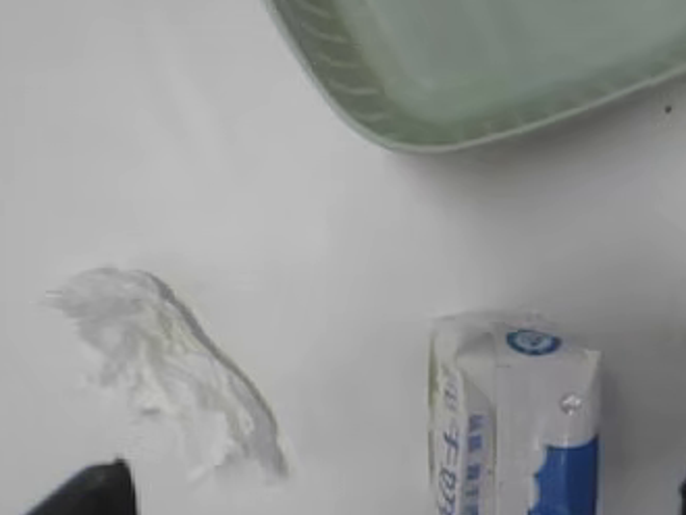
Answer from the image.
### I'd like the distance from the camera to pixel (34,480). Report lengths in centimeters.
37.6

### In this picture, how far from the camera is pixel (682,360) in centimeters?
35.8

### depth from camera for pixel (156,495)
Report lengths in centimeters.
37.2

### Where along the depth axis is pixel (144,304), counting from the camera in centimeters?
35.6

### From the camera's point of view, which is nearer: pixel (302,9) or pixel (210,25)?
pixel (302,9)

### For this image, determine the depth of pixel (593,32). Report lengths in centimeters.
35.9

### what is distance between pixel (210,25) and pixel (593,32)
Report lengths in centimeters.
13.7

